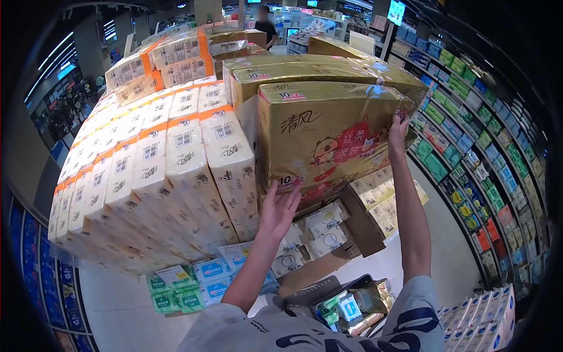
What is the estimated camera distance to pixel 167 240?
456mm

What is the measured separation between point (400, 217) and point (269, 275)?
0.623 meters

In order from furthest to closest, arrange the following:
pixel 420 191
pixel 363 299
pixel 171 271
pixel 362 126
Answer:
pixel 363 299 → pixel 420 191 → pixel 171 271 → pixel 362 126

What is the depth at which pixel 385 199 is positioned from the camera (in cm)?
73.9

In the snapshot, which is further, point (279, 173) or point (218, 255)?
point (218, 255)

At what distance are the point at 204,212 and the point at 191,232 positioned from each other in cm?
13.3

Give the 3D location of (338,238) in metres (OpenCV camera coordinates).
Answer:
(0.262, 0.280, 0.806)

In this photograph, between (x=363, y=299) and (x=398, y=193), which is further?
(x=363, y=299)

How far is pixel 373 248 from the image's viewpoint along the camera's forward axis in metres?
0.697

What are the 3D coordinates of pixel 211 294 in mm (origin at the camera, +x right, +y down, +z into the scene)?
(-325, 522, 653)

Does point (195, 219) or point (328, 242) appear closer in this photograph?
point (195, 219)

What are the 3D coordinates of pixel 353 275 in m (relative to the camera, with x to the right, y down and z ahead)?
(0.612, 0.842, 1.347)

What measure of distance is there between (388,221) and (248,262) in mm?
593

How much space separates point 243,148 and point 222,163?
5.2 cm

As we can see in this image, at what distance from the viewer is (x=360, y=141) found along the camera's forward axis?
43.1 centimetres

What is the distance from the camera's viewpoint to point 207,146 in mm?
347

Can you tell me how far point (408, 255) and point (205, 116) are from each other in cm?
56.8

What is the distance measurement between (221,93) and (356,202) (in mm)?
675

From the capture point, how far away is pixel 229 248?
66.8 centimetres

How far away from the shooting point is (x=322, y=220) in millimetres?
750

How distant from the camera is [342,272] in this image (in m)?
1.399

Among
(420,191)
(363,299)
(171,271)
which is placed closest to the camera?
(171,271)

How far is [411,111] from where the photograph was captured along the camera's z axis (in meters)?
0.677
